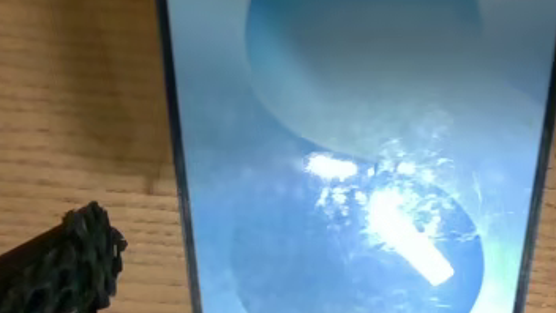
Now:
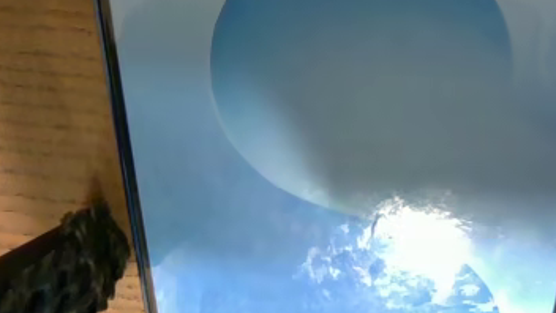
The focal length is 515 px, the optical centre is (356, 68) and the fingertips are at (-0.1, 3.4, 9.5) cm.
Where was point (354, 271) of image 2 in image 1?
[360, 206]
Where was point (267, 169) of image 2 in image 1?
[287, 121]
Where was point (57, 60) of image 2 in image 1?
[114, 38]
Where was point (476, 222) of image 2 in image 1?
[458, 163]
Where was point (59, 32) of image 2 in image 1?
[117, 14]
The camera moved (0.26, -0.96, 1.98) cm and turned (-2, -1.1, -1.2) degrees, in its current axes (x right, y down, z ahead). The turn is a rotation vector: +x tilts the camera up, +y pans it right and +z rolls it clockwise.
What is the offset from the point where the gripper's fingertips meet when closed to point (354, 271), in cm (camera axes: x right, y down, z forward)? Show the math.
In image 1: (360, 206)
Lens distortion: small
With the camera's turn undone = (360, 206) rotated by (2, 1.1, 1.2) degrees = (367, 187)
Disparity in y = 187 - 271 = -84 px
Pixels from centre = 187 - 68 = 119 px
Depth = (focal length * move down - pixels from centre * move ahead) / disparity = (515 * (-0.96) - 119 * 1.98) / (-84) = (-494.4 - 235.62) / (-84) = -730.02 / (-84) = 8.7 cm
Right of the camera = (x - centre x) * depth / focal length = (354 - 356) * 8.7 / 515 = 0.0 cm
Down from the camera = (y - centre y) * depth / focal length = (271 - 68) * 8.7 / 515 = 3.4 cm
Offset = (right, down, depth) - fingertips = (0.0, 3.4, 8.7) - (-0.1, 3.4, 9.5) = (0.1, 0.0, -0.8) cm
Between the fingers? yes
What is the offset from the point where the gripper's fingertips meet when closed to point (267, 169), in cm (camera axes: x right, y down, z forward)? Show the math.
In image 1: (287, 121)
Lens distortion: small
With the camera's turn undone = (287, 121) rotated by (2, 1.1, 1.2) degrees = (296, 101)
Disparity in y = 101 - 169 = -68 px
Pixels from centre = 101 - 68 = 33 px
Depth = (focal length * move down - pixels from centre * move ahead) / disparity = (515 * (-0.96) - 33 * 1.98) / (-68) = (-494.4 - 65.34) / (-68) = -559.74 / (-68) = 8.2 cm
Right of the camera = (x - centre x) * depth / focal length = (267 - 356) * 8.2 / 515 = -1.4 cm
Down from the camera = (y - centre y) * depth / focal length = (169 - 68) * 8.2 / 515 = 1.6 cm
Offset = (right, down, depth) - fingertips = (-1.4, 1.6, 8.2) - (-0.1, 3.4, 9.5) = (-1.3, -1.8, -1.3) cm
Between the fingers? no
